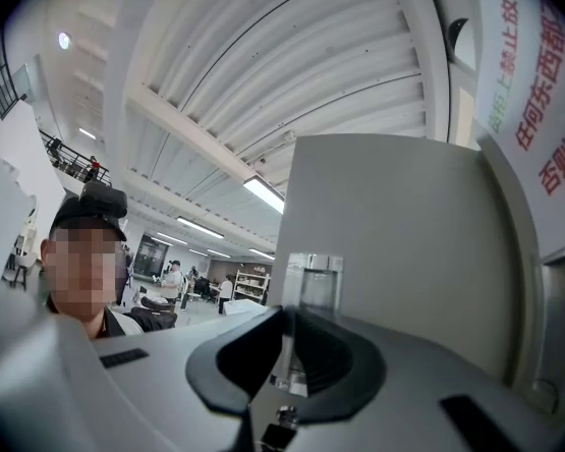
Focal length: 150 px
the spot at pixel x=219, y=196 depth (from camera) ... 2.689 m
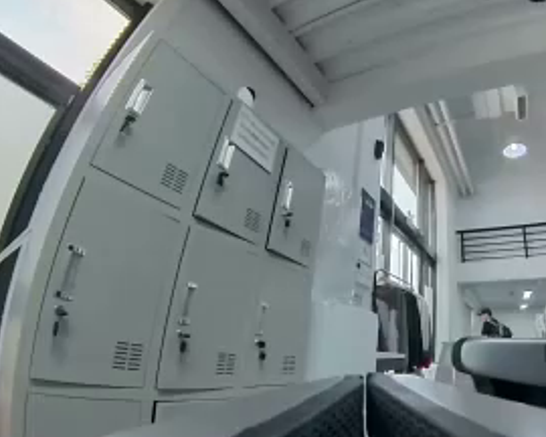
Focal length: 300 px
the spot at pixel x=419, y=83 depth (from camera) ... 1.688 m
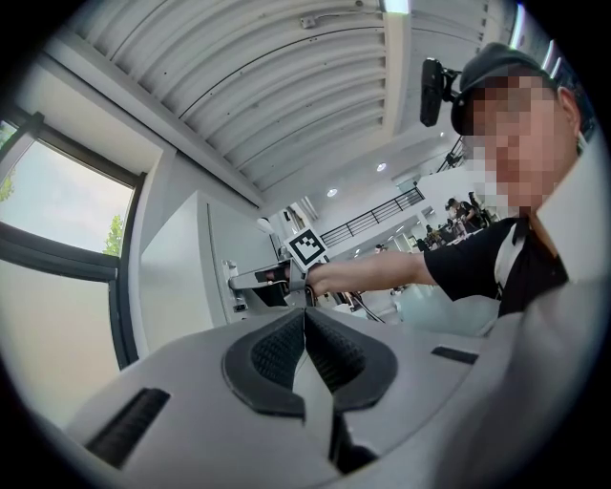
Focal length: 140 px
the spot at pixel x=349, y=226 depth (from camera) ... 6.986 m
